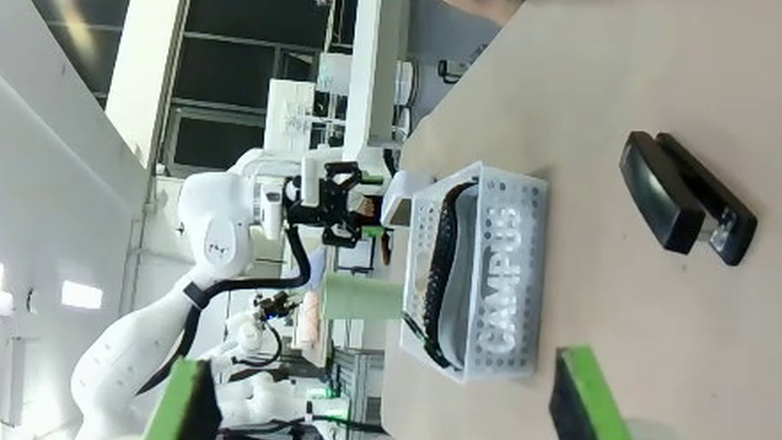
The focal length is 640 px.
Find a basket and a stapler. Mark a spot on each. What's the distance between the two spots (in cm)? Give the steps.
Basket: pixel (509, 343), depth ≈ 59.0 cm
Stapler: pixel (687, 196), depth ≈ 32.3 cm
Difference in the image plane ≈ 15.5 cm
Depth difference = 59.0 - 32.3 = 26.7 cm
Distance = sqrt(difference in the image plane^2 + depth difference^2) = sqrt(15.5^2 + 26.7^2) = 30.9 cm
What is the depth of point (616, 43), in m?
0.500
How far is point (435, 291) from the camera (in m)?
0.623
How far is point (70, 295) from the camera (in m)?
4.102
